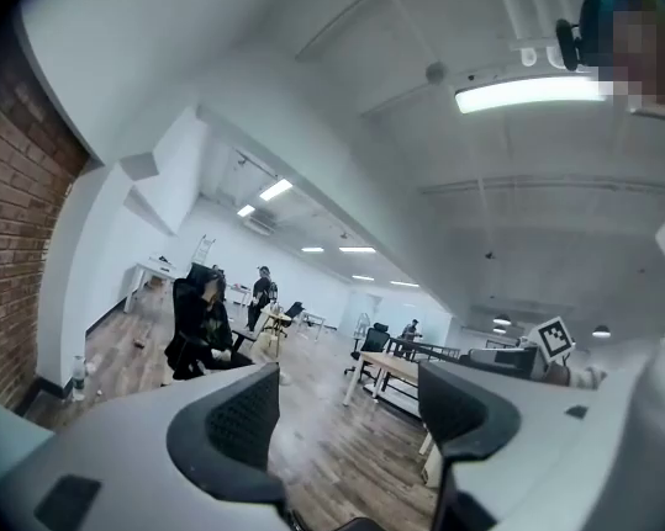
Seen from the camera, the surface at [188, 295] lies at a depth of 1.19m.
From where the picture was taken, the surface at [317, 405] is about 1.98m away.
The distance from the camera to the surface at [410, 267] is 2.90m.
The distance between the lens and the surface at [302, 373] is 2.86m.
The estimated depth of the surface at [383, 182] from the camera is 2.20m.
The distance between the camera and the surface at [402, 176] comes out to 2.43m.
The surface at [344, 216] has a depth from the camera of 2.03m.
The straight-line distance between the surface at [344, 216] and the surface at [302, 373] is 2.61m.
